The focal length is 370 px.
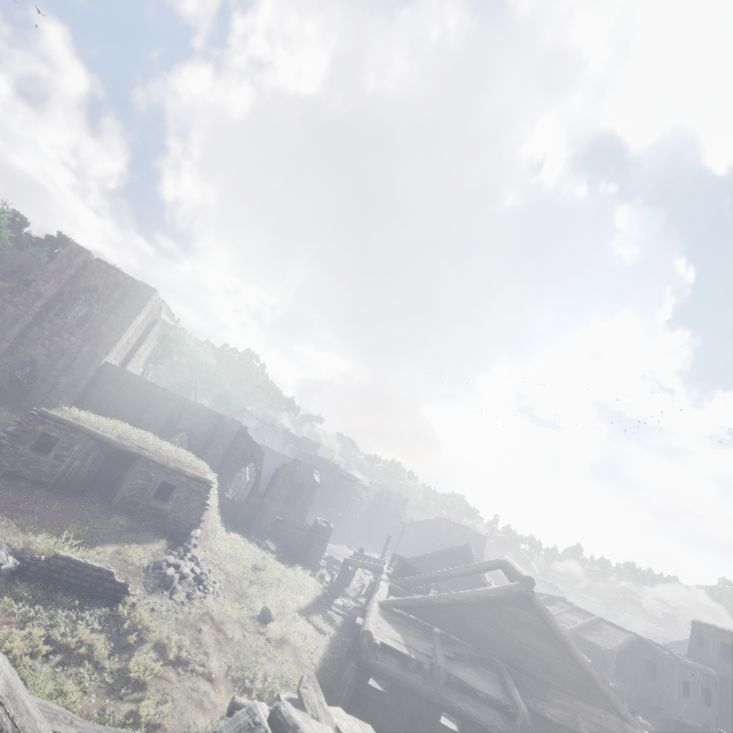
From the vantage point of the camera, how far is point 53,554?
471 inches

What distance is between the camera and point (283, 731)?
18.3 ft

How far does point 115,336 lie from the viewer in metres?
25.0

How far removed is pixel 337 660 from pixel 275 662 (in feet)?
11.0

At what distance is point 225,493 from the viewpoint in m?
26.4

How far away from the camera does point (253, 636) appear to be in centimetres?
1377

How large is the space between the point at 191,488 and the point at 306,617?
8515 mm

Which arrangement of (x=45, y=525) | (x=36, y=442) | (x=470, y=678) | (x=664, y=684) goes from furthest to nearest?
(x=664, y=684) > (x=36, y=442) > (x=45, y=525) > (x=470, y=678)

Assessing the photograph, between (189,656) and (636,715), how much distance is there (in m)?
14.3

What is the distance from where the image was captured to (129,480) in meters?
17.3

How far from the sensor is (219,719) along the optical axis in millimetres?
9633

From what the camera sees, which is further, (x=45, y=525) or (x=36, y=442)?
(x=36, y=442)

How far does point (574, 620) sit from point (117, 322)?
1549 inches

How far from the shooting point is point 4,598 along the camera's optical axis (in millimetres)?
10070

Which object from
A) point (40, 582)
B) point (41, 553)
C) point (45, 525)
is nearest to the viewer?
point (40, 582)

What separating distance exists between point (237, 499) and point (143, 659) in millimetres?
16603

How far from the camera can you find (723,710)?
2836 centimetres

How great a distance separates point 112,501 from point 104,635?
7.89 m

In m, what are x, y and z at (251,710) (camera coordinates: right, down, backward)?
(-0.51, 1.52, -1.62)

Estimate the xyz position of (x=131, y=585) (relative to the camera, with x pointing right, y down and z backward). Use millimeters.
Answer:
(-8298, 7733, -12922)

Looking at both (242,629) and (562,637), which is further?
(242,629)

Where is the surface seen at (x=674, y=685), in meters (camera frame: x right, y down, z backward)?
(18.75, 19.45, -22.34)
